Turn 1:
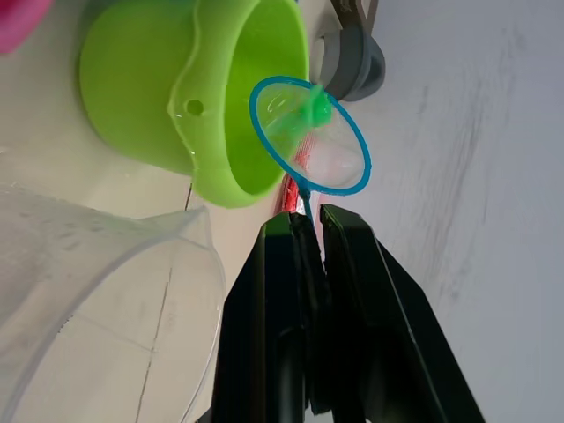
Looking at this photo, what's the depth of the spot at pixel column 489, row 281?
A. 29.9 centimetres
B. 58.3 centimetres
B
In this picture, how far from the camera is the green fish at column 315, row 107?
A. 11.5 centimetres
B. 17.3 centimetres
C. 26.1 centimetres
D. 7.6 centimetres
B
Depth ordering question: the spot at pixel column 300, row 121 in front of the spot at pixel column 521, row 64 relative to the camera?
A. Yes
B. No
A
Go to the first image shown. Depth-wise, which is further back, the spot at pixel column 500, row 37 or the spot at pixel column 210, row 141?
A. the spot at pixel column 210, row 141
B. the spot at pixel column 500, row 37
B
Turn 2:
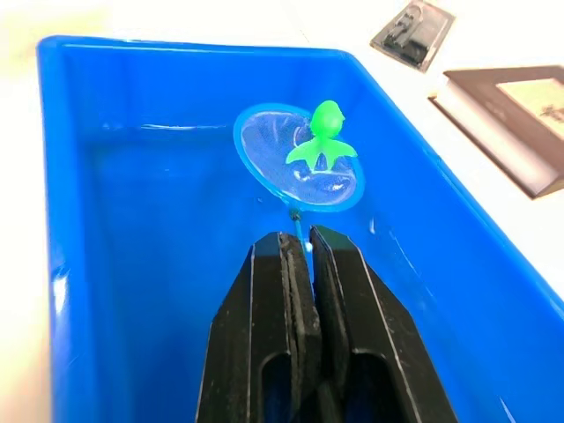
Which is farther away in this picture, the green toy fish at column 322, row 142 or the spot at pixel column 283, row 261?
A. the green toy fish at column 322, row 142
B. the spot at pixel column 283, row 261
A
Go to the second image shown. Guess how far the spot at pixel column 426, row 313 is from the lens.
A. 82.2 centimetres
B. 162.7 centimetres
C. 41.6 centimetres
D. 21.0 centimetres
D
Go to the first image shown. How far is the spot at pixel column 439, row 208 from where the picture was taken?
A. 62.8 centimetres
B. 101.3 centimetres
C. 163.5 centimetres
A
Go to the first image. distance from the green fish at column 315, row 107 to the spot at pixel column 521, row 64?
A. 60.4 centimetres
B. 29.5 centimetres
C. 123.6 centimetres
A
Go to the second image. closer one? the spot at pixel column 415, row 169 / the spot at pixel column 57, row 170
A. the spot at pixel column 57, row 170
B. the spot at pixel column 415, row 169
A
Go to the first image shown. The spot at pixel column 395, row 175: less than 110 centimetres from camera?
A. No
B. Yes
B
